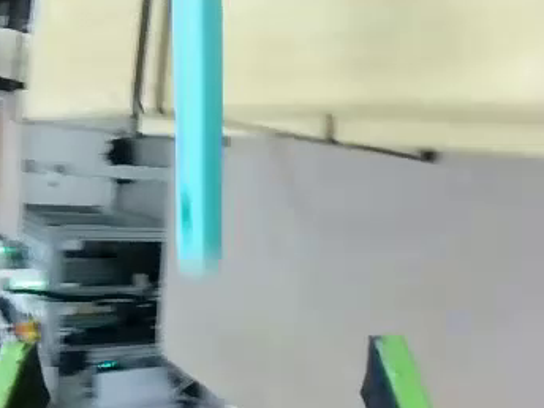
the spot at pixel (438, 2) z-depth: 22 cm
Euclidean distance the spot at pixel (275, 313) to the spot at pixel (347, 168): 25 cm
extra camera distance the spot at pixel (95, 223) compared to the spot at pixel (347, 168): 170 cm
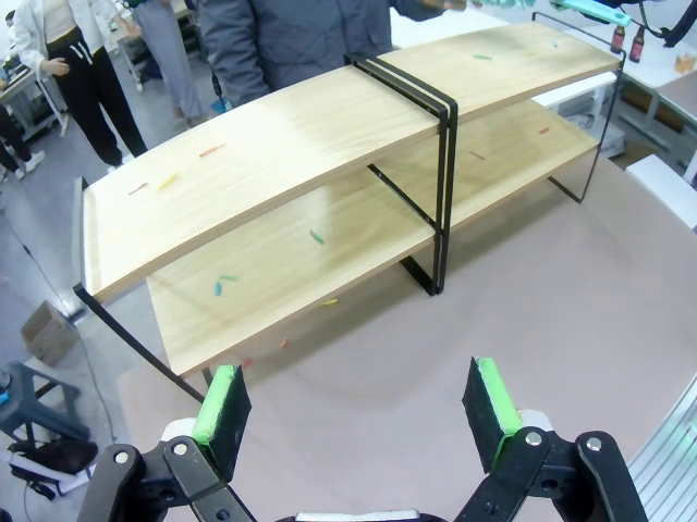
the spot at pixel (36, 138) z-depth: 341 cm
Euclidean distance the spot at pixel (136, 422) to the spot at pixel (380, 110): 63 cm
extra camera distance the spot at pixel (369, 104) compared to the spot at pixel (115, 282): 11 cm
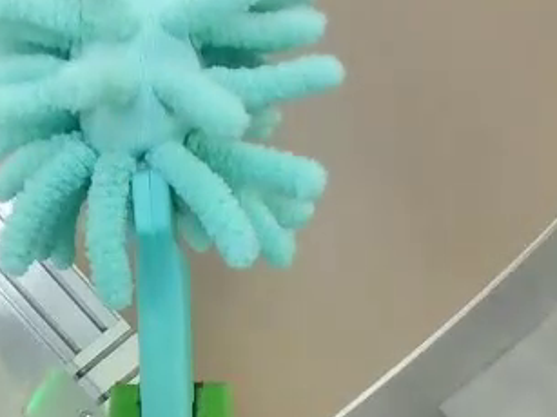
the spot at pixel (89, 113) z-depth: 10 cm
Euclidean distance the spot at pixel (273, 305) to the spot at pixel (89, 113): 32 cm
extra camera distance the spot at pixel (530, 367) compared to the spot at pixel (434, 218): 87 cm
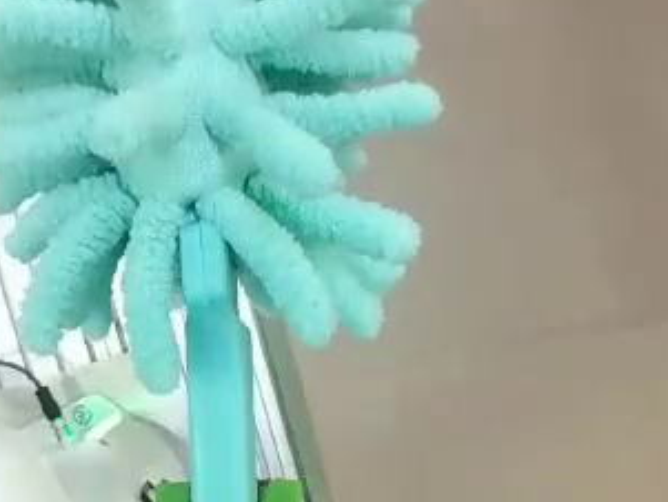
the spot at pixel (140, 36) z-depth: 10 cm
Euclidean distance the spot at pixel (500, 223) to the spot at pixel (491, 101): 9 cm
